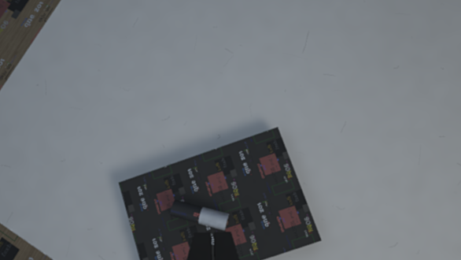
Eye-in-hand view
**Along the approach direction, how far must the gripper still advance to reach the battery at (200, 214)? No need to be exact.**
23 cm

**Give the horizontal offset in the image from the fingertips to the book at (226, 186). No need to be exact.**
Right by 2 cm

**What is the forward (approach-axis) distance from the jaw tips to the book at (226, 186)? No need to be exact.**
26 cm

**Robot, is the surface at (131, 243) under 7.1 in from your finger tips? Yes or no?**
No

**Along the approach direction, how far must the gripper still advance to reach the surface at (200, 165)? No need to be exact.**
28 cm

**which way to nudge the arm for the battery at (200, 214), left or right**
Left

